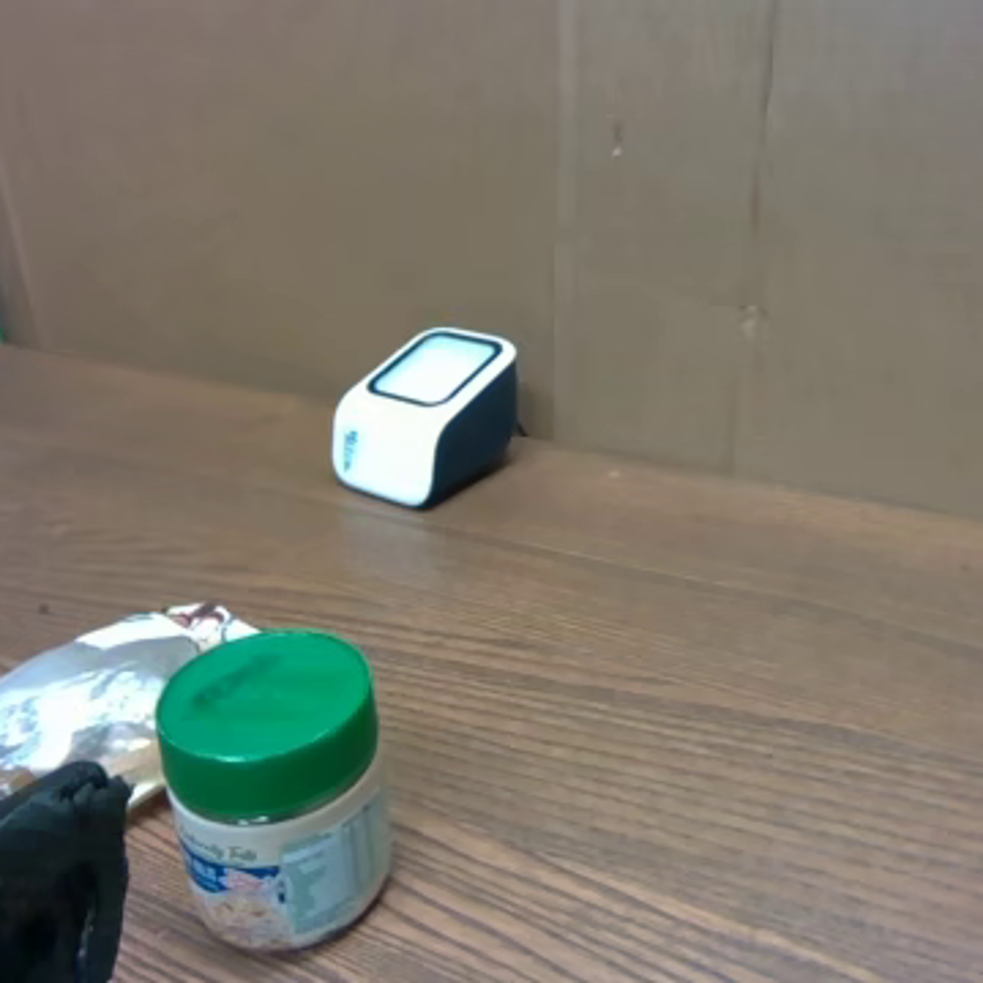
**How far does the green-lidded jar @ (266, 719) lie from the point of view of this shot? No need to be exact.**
Maybe 27 cm.

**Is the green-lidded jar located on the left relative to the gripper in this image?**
Yes.

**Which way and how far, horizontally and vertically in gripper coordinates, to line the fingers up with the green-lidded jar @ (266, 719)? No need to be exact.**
The gripper should go 10 cm left and 10 cm down.

